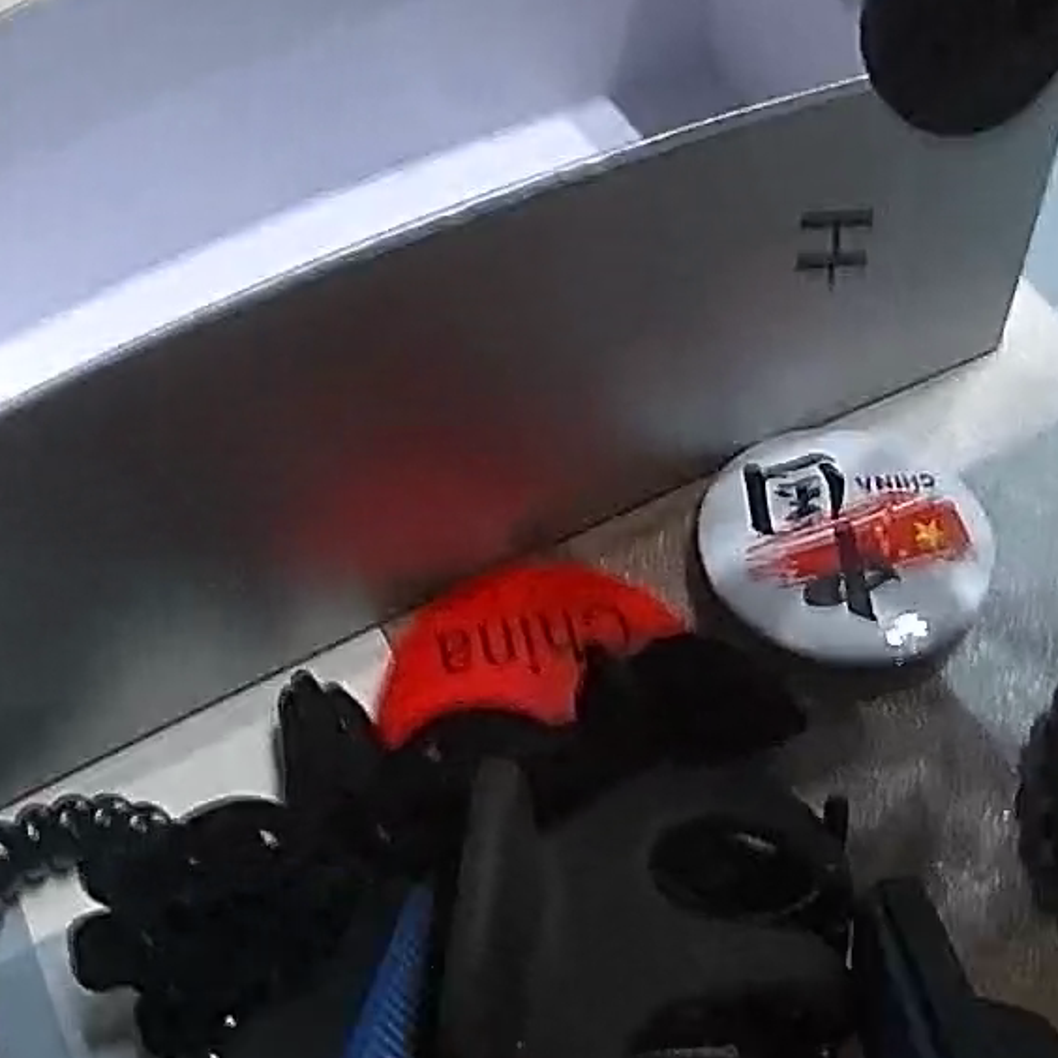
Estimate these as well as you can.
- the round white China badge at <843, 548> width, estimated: 4.2cm
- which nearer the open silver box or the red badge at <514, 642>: the open silver box
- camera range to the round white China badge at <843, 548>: 15.7cm
